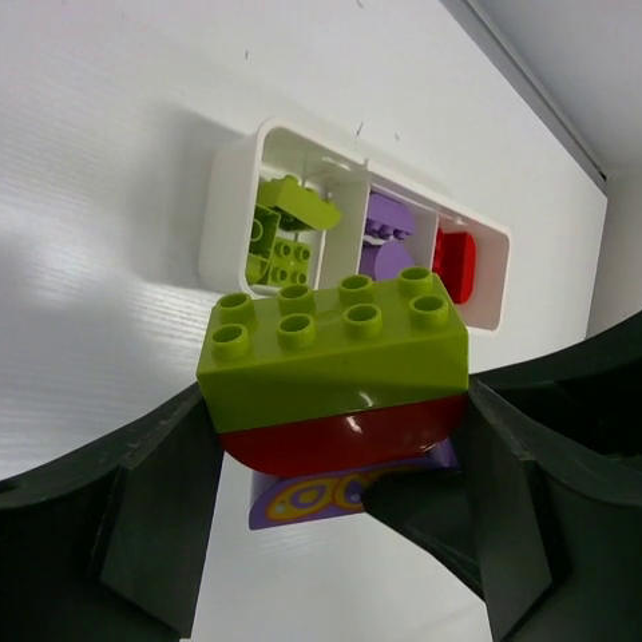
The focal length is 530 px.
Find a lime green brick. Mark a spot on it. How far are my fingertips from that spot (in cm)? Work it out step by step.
Where the fingertips would meet: at (342, 387), depth ≈ 14.9 cm
Lime green brick: at (305, 353), depth ≈ 12.1 cm
Ahead = object depth − fingertip depth = 12.1 − 14.9 = -2.8 cm
Right of the fingertips ≈ -0.7 cm
Down from the fingertips ≈ -1.1 cm
Straight-line distance = √(ahead² + right² + down²) = √((-2.8)² + (-0.7)² + (-1.1)²) = 3.1 cm
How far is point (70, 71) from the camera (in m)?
0.25
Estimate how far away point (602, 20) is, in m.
0.55
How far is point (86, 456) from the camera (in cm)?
8.9
